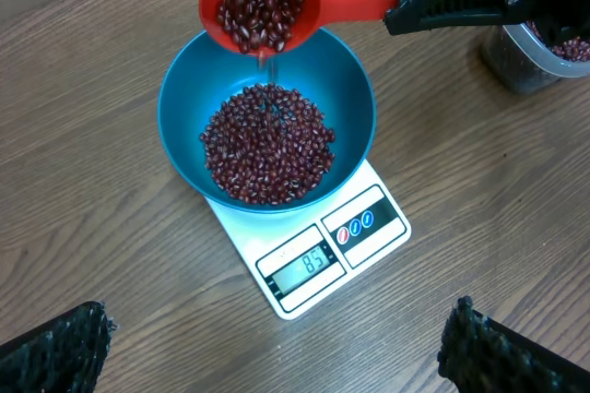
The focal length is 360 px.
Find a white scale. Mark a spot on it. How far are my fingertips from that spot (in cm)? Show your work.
Where the fingertips would meet: pixel (278, 322), depth ≈ 9.5 cm
White scale: pixel (308, 247), depth ≈ 32.9 cm
Ahead = object depth - fingertip depth = 32.9 - 9.5 = 23.4 cm
Right of the fingertips ≈ 2.6 cm
Down from the fingertips ≈ 1.3 cm
Distance = √(ahead² + right² + down²) = √(23.4² + 2.6² + 1.3²) = 23.6 cm
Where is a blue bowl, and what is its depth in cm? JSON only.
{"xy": [320, 69], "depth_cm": 31.9}
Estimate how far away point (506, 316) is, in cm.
34.1
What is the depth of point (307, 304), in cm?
32.1
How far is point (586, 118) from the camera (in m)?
0.399
